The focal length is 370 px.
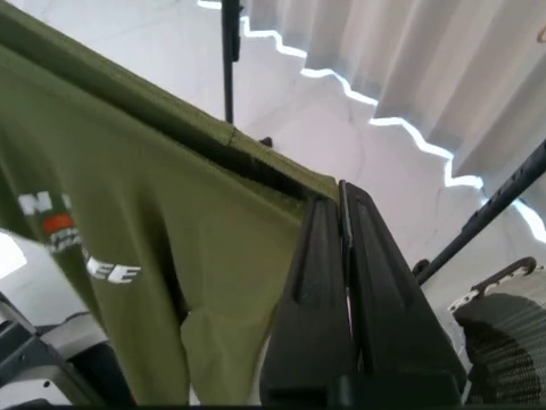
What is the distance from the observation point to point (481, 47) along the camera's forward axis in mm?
1103

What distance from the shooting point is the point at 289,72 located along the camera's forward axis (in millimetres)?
1682

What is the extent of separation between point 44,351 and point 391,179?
118.3 centimetres

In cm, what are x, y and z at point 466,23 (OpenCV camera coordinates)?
(61.6, -57.8, 110.6)

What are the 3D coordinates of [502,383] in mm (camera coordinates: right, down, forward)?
(615, 479, 924)

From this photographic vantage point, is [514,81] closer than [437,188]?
Yes

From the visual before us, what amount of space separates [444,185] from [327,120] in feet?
1.777

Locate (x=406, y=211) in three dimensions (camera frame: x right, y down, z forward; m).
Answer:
(0.487, 0.022, 1.299)

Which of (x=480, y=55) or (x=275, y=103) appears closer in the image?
(x=480, y=55)

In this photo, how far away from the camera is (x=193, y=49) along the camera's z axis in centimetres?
170.9

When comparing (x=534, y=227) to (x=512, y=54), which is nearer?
(x=512, y=54)

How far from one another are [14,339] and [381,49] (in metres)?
1.400

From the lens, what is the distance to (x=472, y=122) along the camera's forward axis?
127.9 cm

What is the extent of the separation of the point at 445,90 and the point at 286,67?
0.734m

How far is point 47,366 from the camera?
1.694 feet

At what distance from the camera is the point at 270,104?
1559 mm

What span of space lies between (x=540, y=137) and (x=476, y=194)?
33.0 centimetres

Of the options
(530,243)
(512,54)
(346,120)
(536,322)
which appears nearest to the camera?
(536,322)

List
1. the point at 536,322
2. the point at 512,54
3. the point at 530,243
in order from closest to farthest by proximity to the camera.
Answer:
the point at 536,322 → the point at 512,54 → the point at 530,243

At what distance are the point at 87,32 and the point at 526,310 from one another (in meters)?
1.966

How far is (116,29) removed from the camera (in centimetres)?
173.3

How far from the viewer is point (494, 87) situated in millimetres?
1147

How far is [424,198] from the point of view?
133.8 cm
